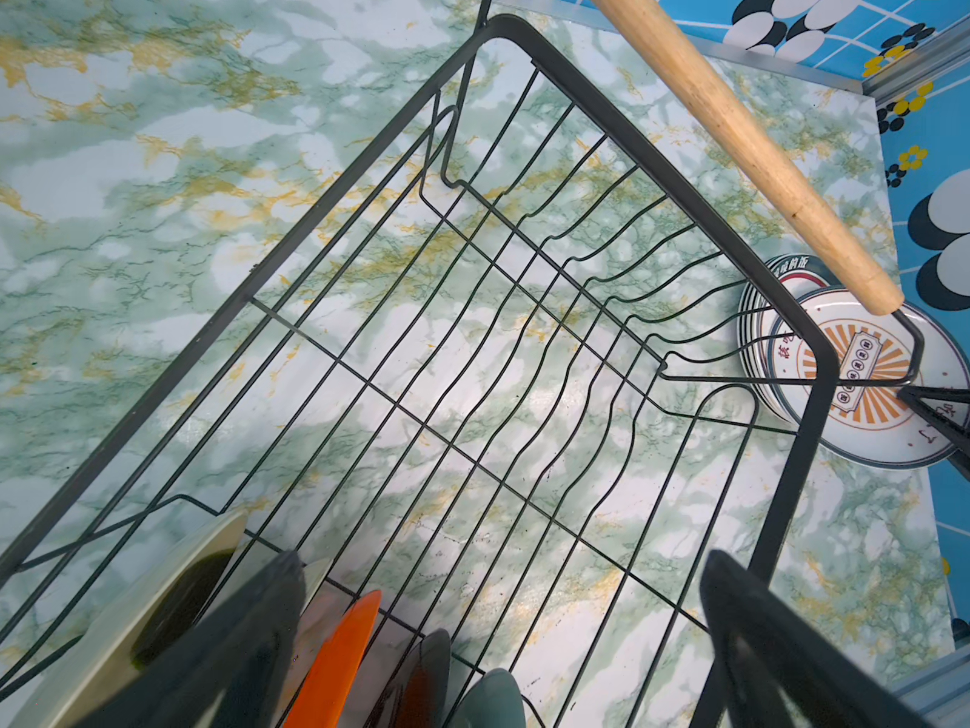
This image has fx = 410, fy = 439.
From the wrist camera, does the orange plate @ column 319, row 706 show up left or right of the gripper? Left
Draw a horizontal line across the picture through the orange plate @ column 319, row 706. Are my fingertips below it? No
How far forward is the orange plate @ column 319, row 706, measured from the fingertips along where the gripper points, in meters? 0.038m
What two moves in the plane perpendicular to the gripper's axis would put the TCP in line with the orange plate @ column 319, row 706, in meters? 0.084m left, 0.141m down
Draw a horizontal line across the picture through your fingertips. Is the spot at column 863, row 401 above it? Yes
